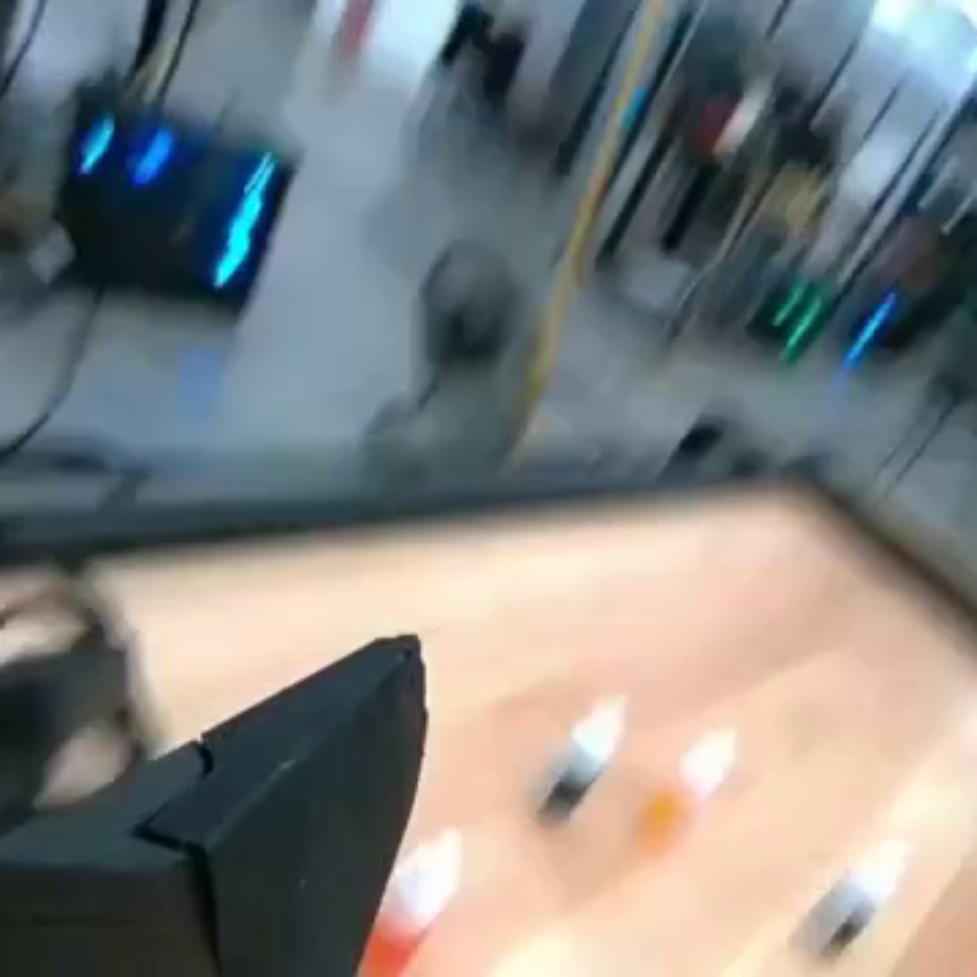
(1) Horizontally speaking, is the tiny white-capped bottle @ (x=598, y=734) right of the tool tip?
[A] No [B] Yes
Solution: A
(2) How far forward is the tiny white-capped bottle @ (x=598, y=734), measured from the fingertips along where the gripper points?
[A] 66 cm [B] 19 cm [C] 36 cm [D] 11 cm
Solution: B
